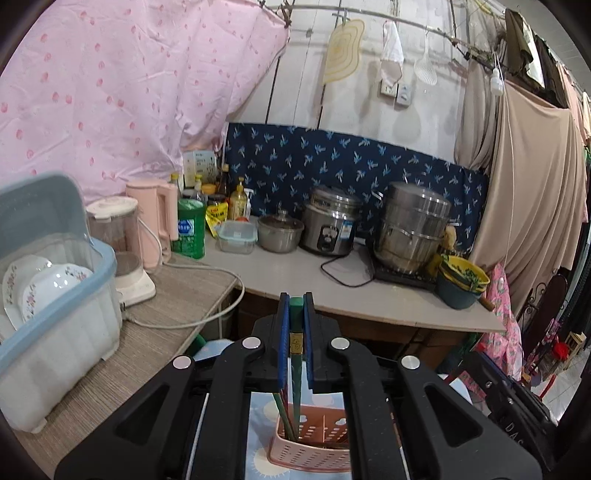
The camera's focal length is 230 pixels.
Question: The green chopstick at column 296, row 355 is it farther from camera than pixel column 316, row 51? Yes or no?
Answer: no

Question: Is pixel column 326, row 419 less than 40 cm out from the lens? Yes or no?
Answer: yes

Question: From where this photo was taken, how far away is pixel column 446, row 239? I need it in cm. Roughly is fine.
Answer: approx. 84 cm

Question: Is the gap between the camera and pixel column 242, row 276 smaller than 100 cm? Yes or no?
Answer: yes

Question: Identify whichever of pixel column 114, row 221 and pixel column 232, row 76 lies farther from the camera.
Answer: pixel column 232, row 76

Question: What's the 3D distance the green chopstick at column 296, row 355 to pixel column 446, row 239? I need it in cm. Roughly is fine.
Answer: approx. 98 cm

Question: What is the depth value of pixel column 191, row 117? I need it in cm. Roughly is fine.
Answer: approx. 78 cm

